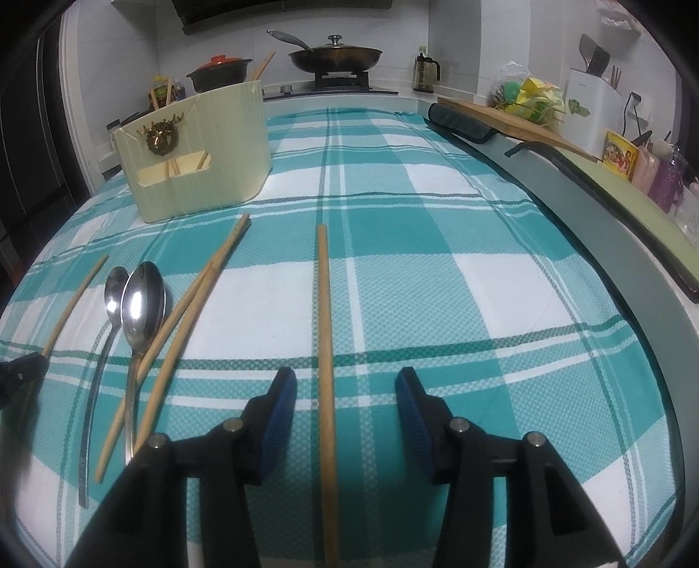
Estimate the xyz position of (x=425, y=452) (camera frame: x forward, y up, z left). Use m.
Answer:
(0.070, -0.046, -0.024)

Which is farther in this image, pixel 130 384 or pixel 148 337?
pixel 148 337

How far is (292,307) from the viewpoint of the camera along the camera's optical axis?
15.6 centimetres

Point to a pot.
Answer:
[221,72]

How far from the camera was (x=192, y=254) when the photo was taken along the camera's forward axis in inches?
7.71

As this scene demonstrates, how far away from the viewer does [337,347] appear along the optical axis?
0.452 ft

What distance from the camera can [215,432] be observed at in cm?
6.9

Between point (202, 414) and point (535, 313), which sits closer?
point (202, 414)

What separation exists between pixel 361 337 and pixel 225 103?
0.225 metres

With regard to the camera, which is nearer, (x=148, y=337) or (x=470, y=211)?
(x=148, y=337)

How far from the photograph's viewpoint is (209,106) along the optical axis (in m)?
0.165

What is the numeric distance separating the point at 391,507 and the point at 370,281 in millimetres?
128

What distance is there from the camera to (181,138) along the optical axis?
180mm

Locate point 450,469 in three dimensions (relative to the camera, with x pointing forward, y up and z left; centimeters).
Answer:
(6.0, -4.7, -2.9)

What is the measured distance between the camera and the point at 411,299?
0.515 ft

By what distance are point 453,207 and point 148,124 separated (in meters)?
0.308

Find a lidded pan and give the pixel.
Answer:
[335,55]

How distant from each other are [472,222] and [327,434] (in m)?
0.208

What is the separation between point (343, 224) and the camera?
0.212 meters
